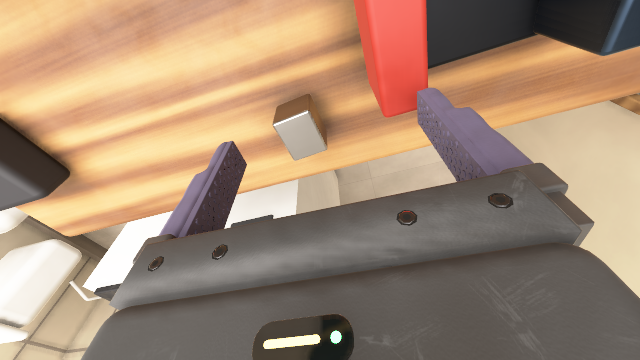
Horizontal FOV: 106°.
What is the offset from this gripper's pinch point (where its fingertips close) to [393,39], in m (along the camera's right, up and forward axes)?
(0.038, 0.046, -0.017)

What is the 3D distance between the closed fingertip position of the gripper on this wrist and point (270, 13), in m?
0.133

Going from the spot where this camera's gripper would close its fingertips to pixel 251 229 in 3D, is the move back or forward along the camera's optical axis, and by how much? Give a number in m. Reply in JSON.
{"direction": "back", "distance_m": 0.079}

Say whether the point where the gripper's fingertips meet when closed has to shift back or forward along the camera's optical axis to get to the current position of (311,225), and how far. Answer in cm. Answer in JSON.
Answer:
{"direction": "back", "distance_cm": 8.4}

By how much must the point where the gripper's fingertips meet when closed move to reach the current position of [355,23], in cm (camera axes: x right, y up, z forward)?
(2.9, 10.6, 6.3)

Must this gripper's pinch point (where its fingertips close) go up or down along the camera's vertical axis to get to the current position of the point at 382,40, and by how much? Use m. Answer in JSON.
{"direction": "up", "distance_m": 0.046}

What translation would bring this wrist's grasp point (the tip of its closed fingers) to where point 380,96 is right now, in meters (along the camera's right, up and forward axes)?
(0.037, 0.024, 0.007)

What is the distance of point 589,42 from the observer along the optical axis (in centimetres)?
14.6

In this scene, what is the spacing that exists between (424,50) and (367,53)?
0.136 feet

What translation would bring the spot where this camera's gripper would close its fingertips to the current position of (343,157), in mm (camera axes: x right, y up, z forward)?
(28, -1, 161)

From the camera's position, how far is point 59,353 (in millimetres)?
1629

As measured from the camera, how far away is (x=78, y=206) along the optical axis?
0.365m

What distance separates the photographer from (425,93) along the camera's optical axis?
5.08 inches

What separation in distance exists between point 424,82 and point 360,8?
5.8 cm

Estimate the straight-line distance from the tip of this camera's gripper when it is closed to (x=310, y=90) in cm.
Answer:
12.1

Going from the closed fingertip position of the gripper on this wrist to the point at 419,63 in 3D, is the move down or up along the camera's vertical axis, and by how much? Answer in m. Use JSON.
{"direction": "up", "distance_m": 0.037}

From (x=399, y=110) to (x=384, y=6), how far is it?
6.0 centimetres

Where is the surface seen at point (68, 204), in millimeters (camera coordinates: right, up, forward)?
(-372, -36, 362)

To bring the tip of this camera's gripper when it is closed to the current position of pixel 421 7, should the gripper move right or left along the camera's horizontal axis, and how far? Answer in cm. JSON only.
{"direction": "right", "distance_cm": 4.9}

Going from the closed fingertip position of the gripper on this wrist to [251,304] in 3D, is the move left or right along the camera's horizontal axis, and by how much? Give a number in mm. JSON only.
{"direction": "left", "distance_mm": 17}
